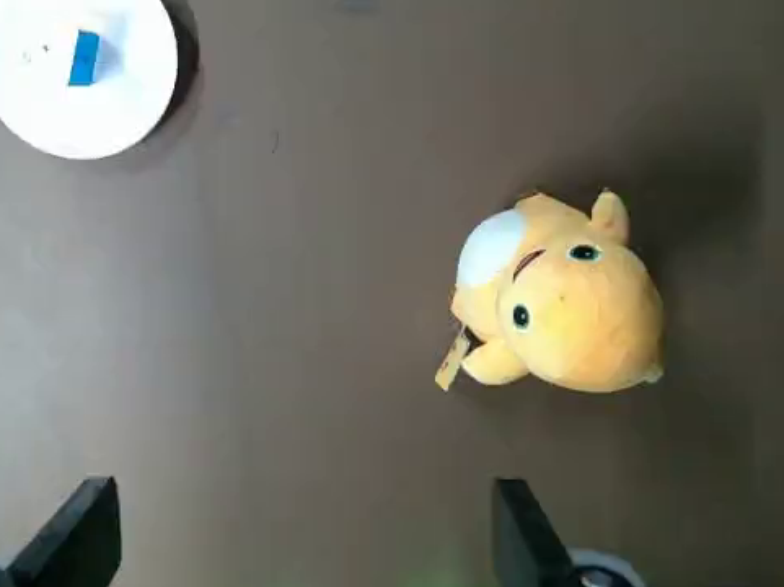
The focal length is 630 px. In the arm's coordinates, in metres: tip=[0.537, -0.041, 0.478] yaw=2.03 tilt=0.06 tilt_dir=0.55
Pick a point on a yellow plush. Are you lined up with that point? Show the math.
Yellow plush: at (556, 302)
Where the gripper would land: (336, 232)
Gap right in the picture ≈ 0.147 m
Gap up in the picture ≈ -0.019 m
Picture right, in the arm's axes = (cos(yaw), sin(yaw)) = (cos(2.03), sin(2.03)) = (-0.443, 0.896)
Picture up, in the arm's axes = (-sin(yaw), cos(yaw)) = (-0.896, -0.443)
Move = gap right · picture right + gap up · picture up = 0.147 · (-0.443, 0.896) + (-0.019) · (-0.896, -0.443) = (-0.048, 0.140) m
Target = tip + move = (0.537, -0.041) + (-0.048, 0.140) = (0.489, 0.099) m
Length of the move = √((-0.048)² + 0.140²) = 0.148 m
Lined up (within 0.02 m)? 0.148 ≥ 0.02, so no
